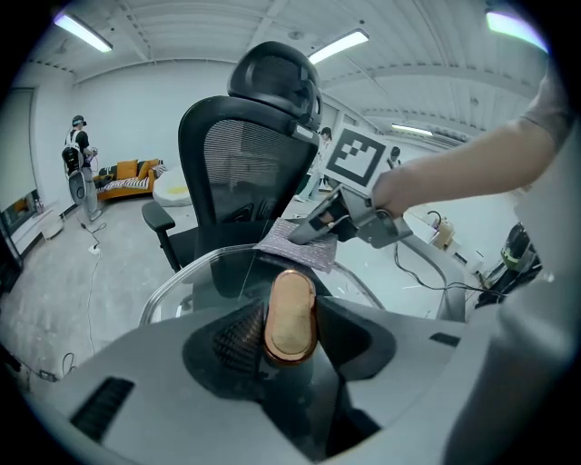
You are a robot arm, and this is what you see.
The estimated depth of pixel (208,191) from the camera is 252 millimetres.
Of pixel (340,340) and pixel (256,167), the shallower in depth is pixel (340,340).
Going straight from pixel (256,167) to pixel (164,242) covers 460 millimetres.
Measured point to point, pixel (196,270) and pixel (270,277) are 107 millimetres apart.
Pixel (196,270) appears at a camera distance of 166 millimetres.
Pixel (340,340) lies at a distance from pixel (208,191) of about 309 millimetres.
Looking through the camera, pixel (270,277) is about 201 millimetres away.
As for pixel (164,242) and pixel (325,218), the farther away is pixel (164,242).
